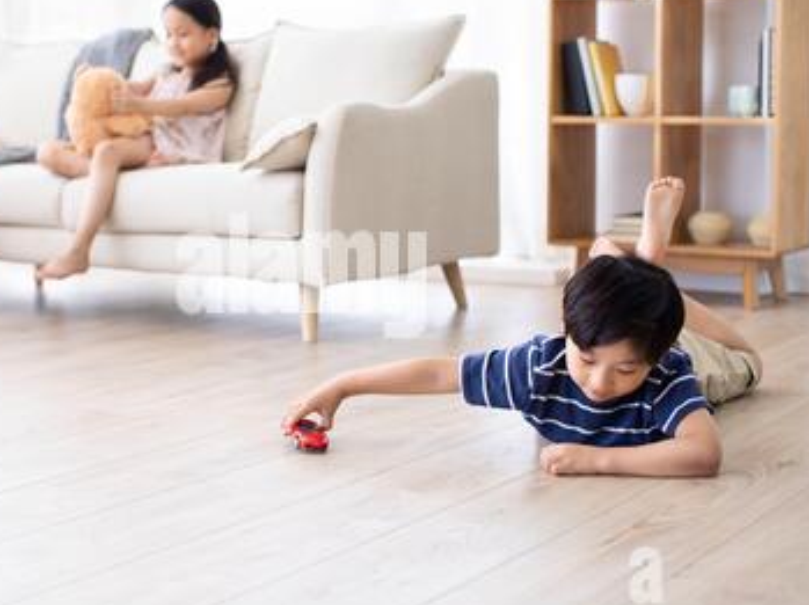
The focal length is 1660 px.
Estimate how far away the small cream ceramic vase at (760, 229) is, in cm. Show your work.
Edge pixels: (761, 212), (761, 247)
Actual size ≈ 9.8 cm
Size in the image = 247 − 212 = 35 px
Depth = focal length × actual size / size in the image = 1660 × 9.8 / 35 = 464.8 cm
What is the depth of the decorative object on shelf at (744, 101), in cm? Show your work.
Edge pixels: (742, 84), (742, 117)
Actual size ≈ 9.2 cm
Size in the image = 117 − 84 = 33 px
Depth = focal length × actual size / size in the image = 1660 × 9.2 / 33 = 462.8 cm
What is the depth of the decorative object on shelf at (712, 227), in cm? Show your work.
Edge pixels: (687, 226), (732, 226)
Actual size ≈ 12.7 cm
Size in the image = 732 − 687 = 45 px
Depth = focal length × actual size / size in the image = 1660 × 12.7 / 45 = 468.5 cm
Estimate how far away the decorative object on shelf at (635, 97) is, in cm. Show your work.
Edge pixels: (633, 72), (633, 117)
Actual size ≈ 12.9 cm
Size in the image = 117 − 72 = 45 px
Depth = focal length × actual size / size in the image = 1660 × 12.9 / 45 = 475.9 cm
